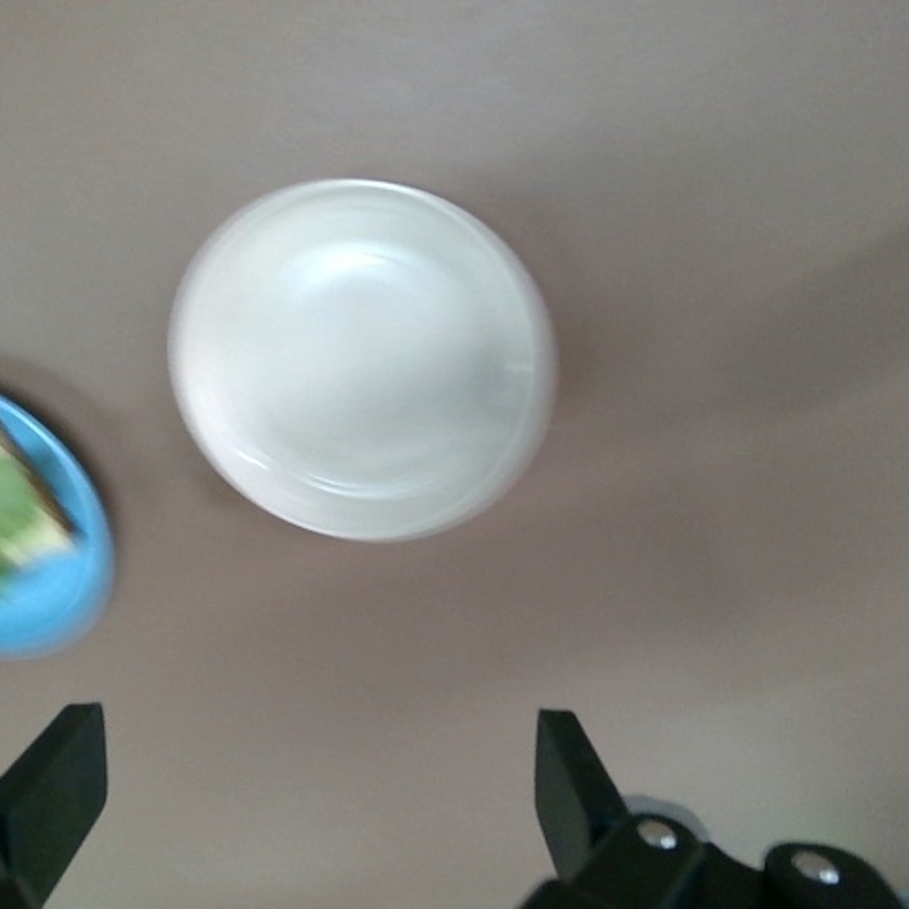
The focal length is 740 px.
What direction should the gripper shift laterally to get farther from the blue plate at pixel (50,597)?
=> Right
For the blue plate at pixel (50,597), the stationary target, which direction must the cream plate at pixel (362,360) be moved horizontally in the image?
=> Left
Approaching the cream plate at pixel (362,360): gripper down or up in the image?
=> Up
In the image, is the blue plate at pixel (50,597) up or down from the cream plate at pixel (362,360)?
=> Down
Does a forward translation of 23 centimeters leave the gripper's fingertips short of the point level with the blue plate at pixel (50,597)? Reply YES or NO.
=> YES
